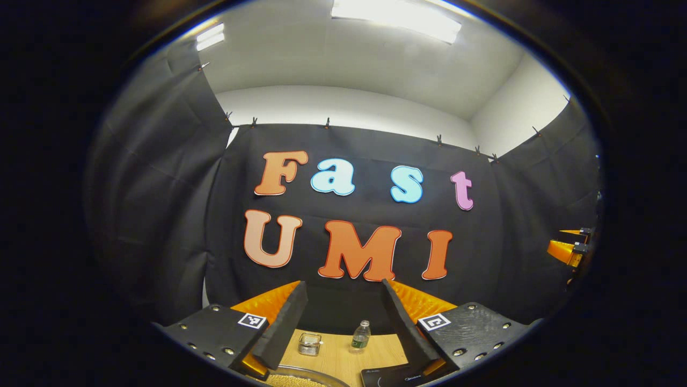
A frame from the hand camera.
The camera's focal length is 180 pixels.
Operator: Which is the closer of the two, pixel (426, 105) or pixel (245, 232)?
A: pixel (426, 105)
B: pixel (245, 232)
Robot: B
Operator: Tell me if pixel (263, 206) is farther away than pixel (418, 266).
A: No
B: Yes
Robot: B
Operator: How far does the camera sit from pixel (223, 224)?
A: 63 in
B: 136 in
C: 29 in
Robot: C
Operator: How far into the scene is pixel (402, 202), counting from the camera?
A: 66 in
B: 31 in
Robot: B
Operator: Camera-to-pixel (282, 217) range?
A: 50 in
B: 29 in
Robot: B
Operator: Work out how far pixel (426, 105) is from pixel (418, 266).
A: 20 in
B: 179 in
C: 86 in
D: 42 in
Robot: C
